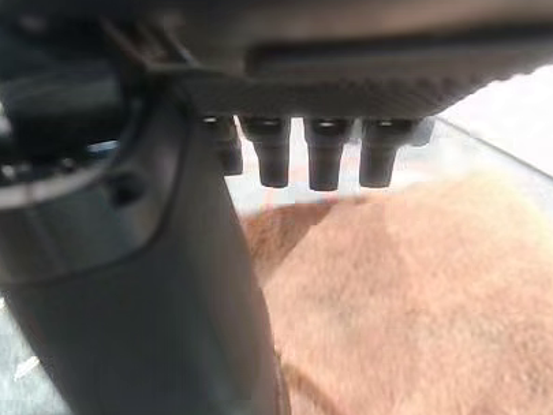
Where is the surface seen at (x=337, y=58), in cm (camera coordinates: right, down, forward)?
(0.8, -2.0, 5.7)

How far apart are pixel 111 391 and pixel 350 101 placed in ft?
0.207

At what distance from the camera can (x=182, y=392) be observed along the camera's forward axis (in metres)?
0.068

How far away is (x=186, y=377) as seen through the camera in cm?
6.7

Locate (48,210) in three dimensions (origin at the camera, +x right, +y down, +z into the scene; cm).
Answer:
(-2.8, 0.0, 5.2)

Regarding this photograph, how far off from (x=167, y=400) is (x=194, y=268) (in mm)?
24

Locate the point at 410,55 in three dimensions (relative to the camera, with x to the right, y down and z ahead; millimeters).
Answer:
(18, -21, 56)

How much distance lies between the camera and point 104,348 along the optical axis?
2.42 inches

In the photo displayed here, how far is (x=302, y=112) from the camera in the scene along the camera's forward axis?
0.269 ft

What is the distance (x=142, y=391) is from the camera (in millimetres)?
66

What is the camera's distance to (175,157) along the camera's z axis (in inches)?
2.32

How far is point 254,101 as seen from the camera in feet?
0.243

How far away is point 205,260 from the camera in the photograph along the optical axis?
6.5cm

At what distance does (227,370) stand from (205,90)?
0.153ft

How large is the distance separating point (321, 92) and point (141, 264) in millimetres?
41

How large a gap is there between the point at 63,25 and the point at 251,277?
48mm

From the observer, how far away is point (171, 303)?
0.202 ft
